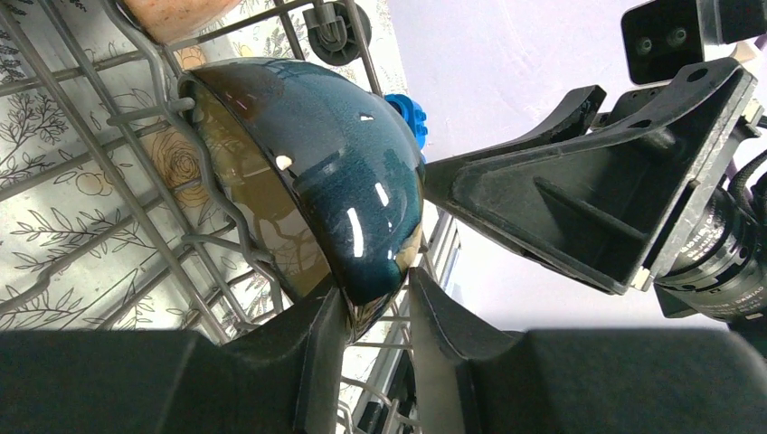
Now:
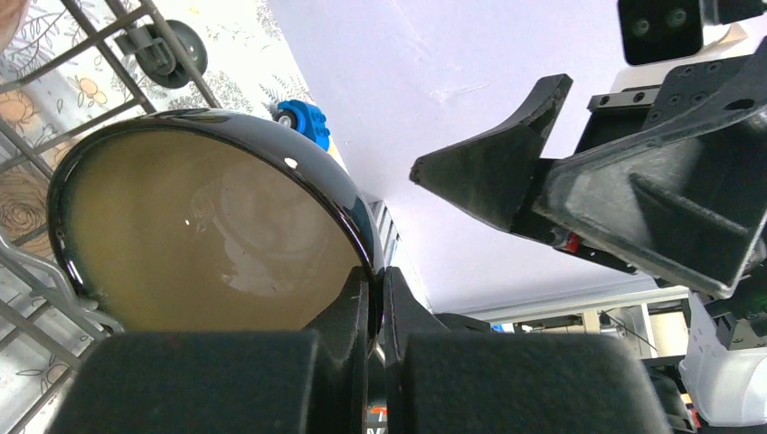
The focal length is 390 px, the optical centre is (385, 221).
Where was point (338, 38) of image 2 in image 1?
[442, 41]
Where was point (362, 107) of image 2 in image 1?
[451, 111]
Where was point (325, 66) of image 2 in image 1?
[423, 66]
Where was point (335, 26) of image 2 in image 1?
[441, 29]
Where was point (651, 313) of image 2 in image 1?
hidden
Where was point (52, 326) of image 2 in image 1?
[194, 273]
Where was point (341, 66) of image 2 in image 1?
[439, 68]
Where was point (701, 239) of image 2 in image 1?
moved
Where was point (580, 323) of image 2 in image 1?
hidden
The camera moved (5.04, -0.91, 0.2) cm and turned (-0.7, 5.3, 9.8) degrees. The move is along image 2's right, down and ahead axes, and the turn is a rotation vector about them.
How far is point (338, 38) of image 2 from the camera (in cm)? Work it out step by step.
Match in image 1: (442, 41)
Lens distortion: small
With the camera's turn undone = (442, 41) rotated by (0.7, -5.3, -9.8) degrees = (374, 32)
Shift in x = 374 - 338 = 36 px
Pixels from centre = 374 - 385 = -11 px
Depth = (focal length * move right - pixels from centre * move ahead) / shift = (390 * 5.04 - (-11) * 0.2) / 36 = (1965.6 - (-2.2)) / 36 = 1967.8 / 36 = 54.7 cm
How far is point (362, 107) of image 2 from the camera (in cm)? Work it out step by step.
Match in image 1: (451, 111)
Lens distortion: small
With the camera's turn undone = (451, 111) rotated by (0.7, -5.3, -9.8) degrees = (395, 100)
Shift in x = 395 - 362 = 33 px
Pixels from centre = 395 - 385 = 10 px
Depth = (focal length * move right - pixels from centre * move ahead) / shift = (390 * 5.04 - 10 * 0.2) / 33 = (1965.6 - 2) / 33 = 1963.6 / 33 = 59.5 cm
